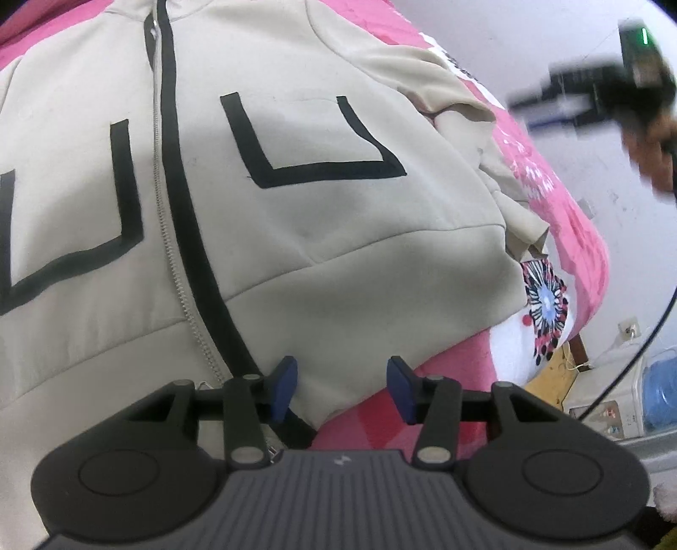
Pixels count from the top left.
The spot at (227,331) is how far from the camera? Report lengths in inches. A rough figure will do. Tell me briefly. The camera is 6 inches from the spot at (227,331).
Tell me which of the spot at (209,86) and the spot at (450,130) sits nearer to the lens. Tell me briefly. The spot at (209,86) is closest.
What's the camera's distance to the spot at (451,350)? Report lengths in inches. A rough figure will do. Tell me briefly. It's 8 inches away.
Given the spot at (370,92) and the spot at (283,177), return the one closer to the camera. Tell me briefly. The spot at (283,177), it seems.
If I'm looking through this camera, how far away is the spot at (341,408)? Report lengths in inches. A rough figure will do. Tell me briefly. The camera is 7 inches from the spot at (341,408).
